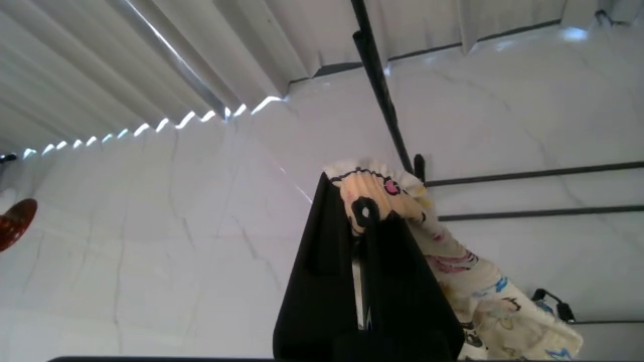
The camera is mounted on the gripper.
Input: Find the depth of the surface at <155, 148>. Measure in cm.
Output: 200
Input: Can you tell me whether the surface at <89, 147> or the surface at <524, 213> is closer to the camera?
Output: surface at <524, 213>
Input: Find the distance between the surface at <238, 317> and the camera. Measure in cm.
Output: 124
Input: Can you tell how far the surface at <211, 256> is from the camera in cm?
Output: 144
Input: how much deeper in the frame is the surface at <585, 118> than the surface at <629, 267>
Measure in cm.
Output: 24
